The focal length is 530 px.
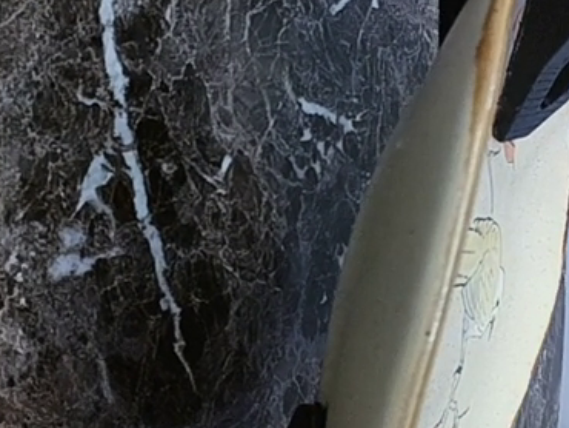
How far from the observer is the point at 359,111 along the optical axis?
0.265 metres

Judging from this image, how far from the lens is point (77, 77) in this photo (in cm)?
16.3

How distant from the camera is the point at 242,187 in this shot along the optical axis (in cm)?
21.2

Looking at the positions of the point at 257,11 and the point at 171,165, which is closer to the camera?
the point at 171,165

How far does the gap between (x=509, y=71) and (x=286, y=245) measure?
134mm

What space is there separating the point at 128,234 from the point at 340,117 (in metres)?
0.124

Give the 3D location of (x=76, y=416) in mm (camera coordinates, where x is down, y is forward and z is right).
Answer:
(69, 161, -71)

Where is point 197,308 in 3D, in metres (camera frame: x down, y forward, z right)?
(0.036, 0.197, -0.033)

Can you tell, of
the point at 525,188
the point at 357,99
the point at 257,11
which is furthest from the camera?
the point at 357,99

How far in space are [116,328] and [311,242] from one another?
0.100 m

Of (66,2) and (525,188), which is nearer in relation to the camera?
(66,2)

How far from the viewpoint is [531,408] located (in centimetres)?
44.1

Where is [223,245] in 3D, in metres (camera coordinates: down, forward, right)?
(0.012, 0.206, -0.024)

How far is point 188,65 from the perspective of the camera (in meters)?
0.194

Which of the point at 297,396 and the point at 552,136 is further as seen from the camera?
the point at 297,396

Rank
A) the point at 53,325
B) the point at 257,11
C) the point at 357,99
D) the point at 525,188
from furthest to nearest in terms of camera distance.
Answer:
the point at 357,99 → the point at 257,11 → the point at 525,188 → the point at 53,325

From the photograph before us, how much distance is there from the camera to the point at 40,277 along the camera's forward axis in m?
0.155

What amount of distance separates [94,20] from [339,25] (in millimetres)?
133

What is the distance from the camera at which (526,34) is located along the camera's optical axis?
0.102 metres

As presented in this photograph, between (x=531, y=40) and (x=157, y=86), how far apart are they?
130mm

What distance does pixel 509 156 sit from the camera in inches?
6.37

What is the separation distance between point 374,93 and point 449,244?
22.1 centimetres

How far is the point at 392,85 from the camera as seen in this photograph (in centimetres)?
28.6
